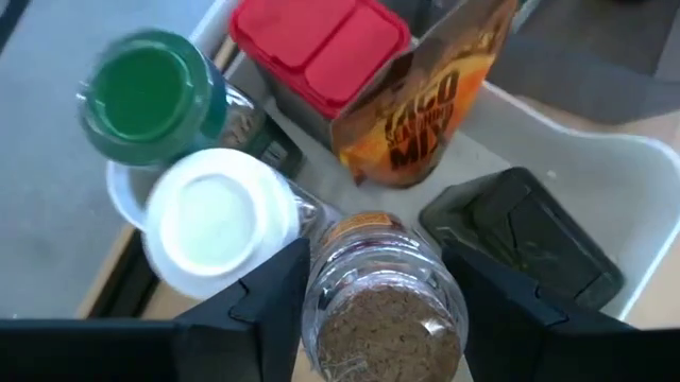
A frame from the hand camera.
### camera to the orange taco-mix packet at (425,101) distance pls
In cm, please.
Approx. 12.8cm

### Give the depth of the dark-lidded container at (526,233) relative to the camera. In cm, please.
Approx. 12.5cm

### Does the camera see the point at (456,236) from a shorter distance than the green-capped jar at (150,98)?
No

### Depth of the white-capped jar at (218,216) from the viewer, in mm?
Approx. 103mm

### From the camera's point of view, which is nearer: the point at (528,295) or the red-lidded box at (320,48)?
The point at (528,295)

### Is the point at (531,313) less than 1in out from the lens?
No

